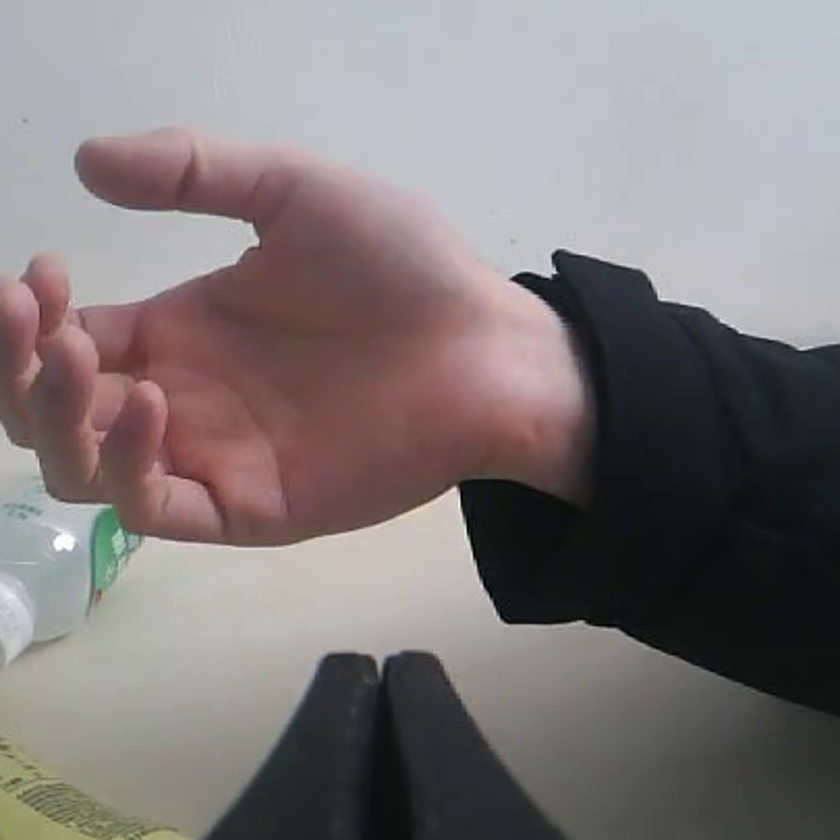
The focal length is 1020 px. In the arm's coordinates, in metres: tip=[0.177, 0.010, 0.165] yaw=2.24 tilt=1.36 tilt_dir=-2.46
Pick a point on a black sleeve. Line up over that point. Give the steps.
Black sleeve: at (751, 505)
Spot straight below the gripper: below the image
Gap right in the image ≈ 0.094 m
Gap up in the image ≈ 0.123 m
Image right, in the arm's axes = (cos(yaw), sin(yaw)) = (cos(2.24), sin(2.24)) = (-0.620, 0.784)
Image up, in the arm's axes = (-sin(yaw), cos(yaw)) = (-0.784, -0.620)
Move = gap right * image right + gap up * image up = 0.094 * (-0.620, 0.784) + 0.123 * (-0.784, -0.620) = (-0.155, -0.003) m
New position = tip + move = (0.177, 0.010) + (-0.155, -0.003) = (0.022, 0.007) m
Distance to move = sqrt((-0.155)^2 + (-0.003)^2) = 0.155 m
Lined up to begin with (within 0.02 m)? 0.155 >= 0.02, so no
